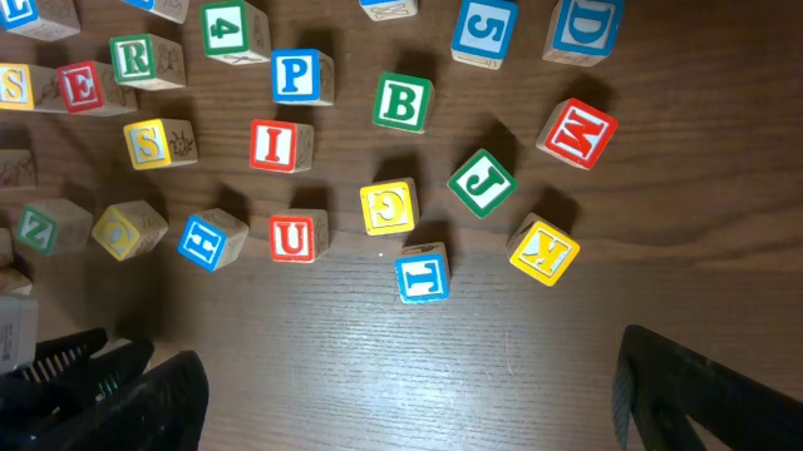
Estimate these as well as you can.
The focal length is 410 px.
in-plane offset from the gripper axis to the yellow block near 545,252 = 8.5 centimetres right, 4.3 centimetres down
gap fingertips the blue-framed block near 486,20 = 19.7 centimetres
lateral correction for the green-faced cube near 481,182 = Right
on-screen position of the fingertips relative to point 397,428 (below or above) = Above
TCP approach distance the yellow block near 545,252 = 13.8 centimetres
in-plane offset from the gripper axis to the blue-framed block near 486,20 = 4.7 centimetres right, 8.0 centimetres up
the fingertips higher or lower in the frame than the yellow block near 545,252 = Lower
